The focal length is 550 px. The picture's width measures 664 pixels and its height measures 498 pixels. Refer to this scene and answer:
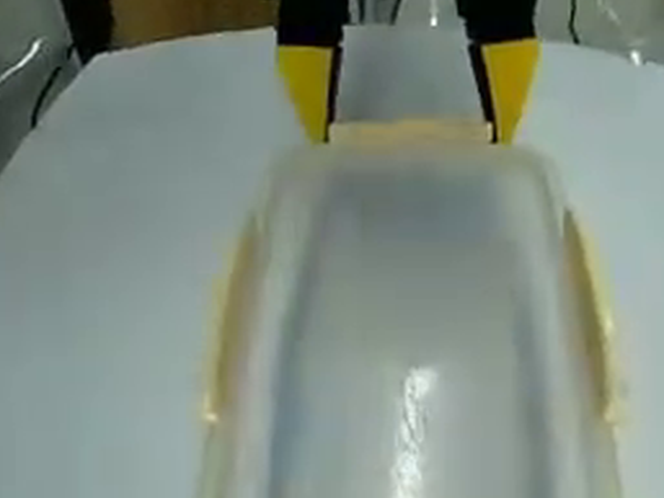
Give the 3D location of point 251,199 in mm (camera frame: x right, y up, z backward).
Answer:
(-45, 29, -310)

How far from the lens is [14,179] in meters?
0.365

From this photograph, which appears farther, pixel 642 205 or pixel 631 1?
pixel 631 1

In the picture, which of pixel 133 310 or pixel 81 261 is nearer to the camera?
pixel 133 310

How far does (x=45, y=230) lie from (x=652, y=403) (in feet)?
1.163

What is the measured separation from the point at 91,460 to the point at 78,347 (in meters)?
0.064

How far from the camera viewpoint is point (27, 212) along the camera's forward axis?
333 millimetres

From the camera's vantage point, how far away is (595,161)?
0.323m

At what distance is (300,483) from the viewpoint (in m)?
0.192

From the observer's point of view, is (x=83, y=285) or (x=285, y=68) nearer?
(x=285, y=68)

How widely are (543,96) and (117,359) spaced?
13.07 inches

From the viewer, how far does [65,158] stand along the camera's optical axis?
1.210ft

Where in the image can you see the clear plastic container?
[404,383]

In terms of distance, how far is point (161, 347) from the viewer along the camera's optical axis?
248 millimetres

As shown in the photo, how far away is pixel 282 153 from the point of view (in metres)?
0.337

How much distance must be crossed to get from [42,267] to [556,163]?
31.5 centimetres

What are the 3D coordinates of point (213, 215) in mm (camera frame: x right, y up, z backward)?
(-67, 21, -305)

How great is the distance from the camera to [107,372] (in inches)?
9.47
